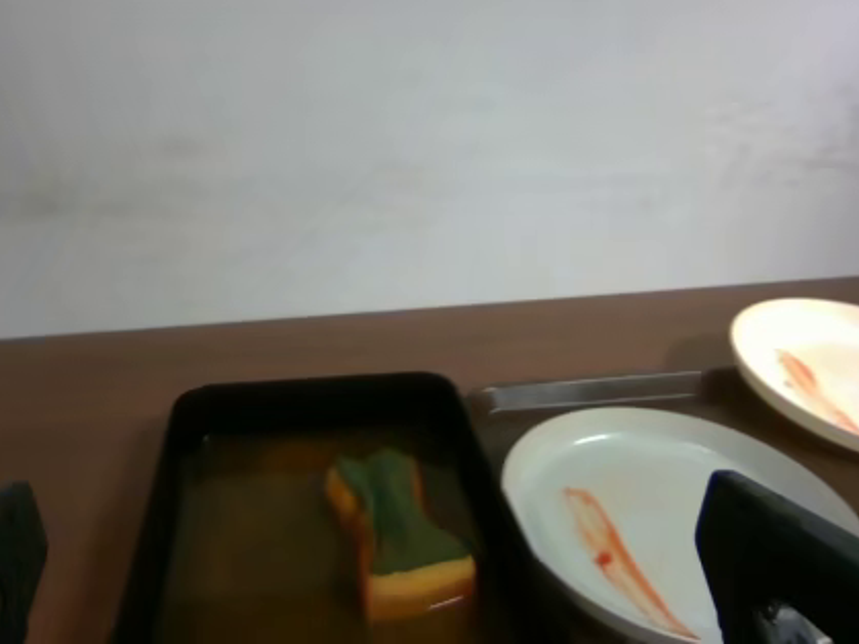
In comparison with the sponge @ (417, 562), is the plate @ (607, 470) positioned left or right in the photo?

right

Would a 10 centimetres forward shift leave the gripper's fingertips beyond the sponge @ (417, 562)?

no

